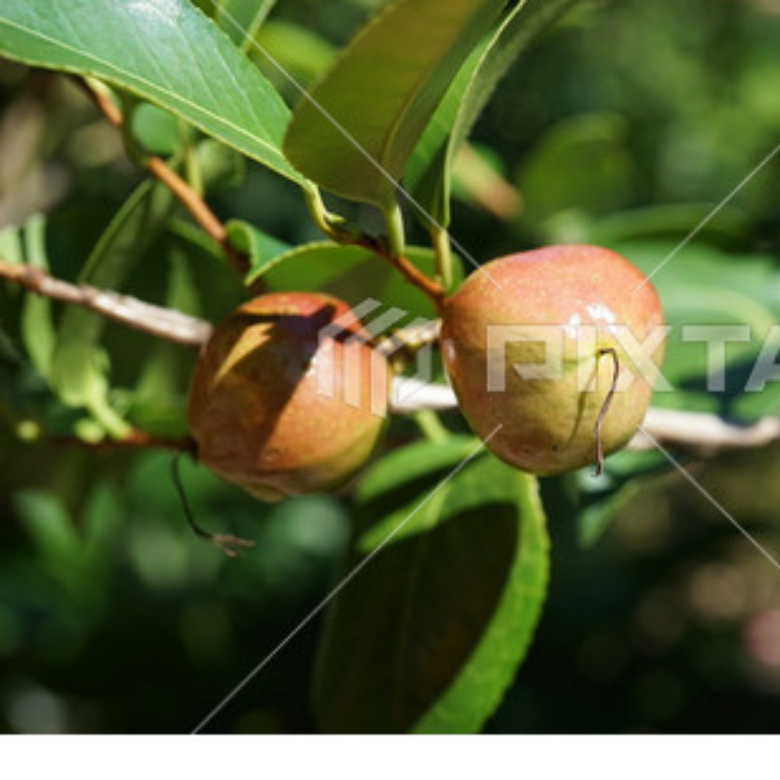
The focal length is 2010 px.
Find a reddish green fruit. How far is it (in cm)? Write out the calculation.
Position in the image: (569, 347)
Endpoints: (503, 458), (602, 248)
Apparent span = sqrt((602 - 503)^2 + (458 - 248)^2) = 232 px
Real span ≈ 3.1 cm
Distance = focal length * real span / apparent span = 2010 * 3.1 / 232 = 26.9 cm
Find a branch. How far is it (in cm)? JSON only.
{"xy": [730, 430], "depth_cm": 34.9}
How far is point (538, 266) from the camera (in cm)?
27.6
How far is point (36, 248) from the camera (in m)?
0.34
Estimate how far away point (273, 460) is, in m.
0.28
